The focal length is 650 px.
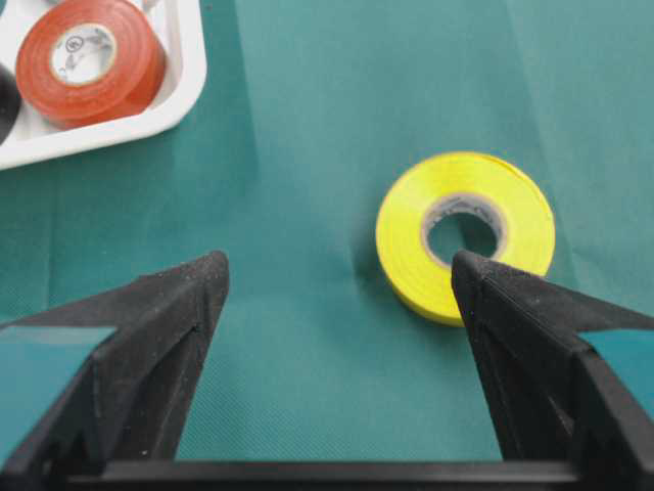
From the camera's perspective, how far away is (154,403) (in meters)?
0.131

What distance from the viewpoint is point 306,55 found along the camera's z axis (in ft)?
1.111

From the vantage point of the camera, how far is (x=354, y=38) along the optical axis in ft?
1.109

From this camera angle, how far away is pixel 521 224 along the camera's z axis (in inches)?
10.76

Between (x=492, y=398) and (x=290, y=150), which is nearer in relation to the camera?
(x=492, y=398)

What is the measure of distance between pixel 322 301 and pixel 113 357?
0.655 feet

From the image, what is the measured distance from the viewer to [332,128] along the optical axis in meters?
0.322

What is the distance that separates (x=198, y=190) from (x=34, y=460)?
24.2cm

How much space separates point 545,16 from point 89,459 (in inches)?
12.30

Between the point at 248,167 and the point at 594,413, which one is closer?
the point at 594,413

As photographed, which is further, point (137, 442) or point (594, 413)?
point (137, 442)

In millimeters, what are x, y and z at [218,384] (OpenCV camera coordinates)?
(-44, 63, 288)

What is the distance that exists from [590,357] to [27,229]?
0.983 feet

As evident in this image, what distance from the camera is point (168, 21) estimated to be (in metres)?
0.357

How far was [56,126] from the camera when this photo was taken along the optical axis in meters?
0.337

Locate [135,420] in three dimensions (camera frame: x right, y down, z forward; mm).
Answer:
(-36, 35, 127)

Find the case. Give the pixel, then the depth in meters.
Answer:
(185, 92), 0.294 meters

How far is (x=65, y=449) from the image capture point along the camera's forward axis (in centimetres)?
8.8
